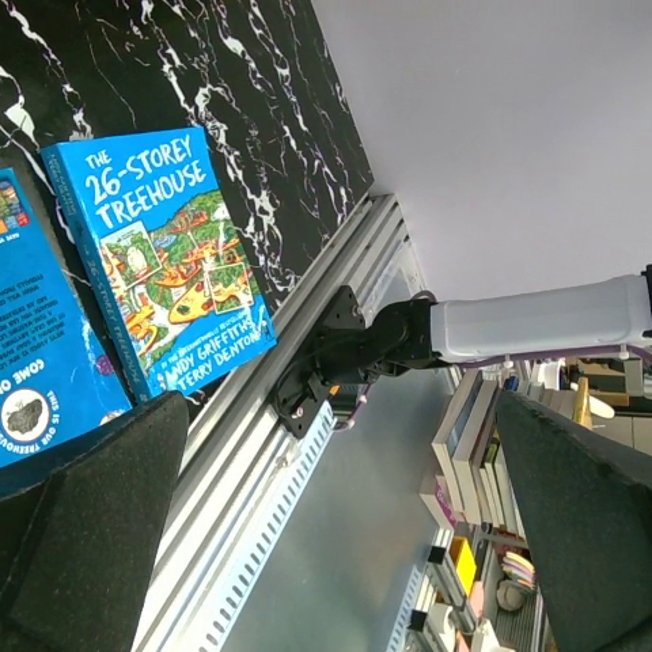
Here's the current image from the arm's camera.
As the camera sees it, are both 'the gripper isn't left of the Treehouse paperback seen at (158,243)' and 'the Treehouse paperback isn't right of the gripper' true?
yes
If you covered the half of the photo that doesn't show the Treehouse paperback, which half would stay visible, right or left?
left
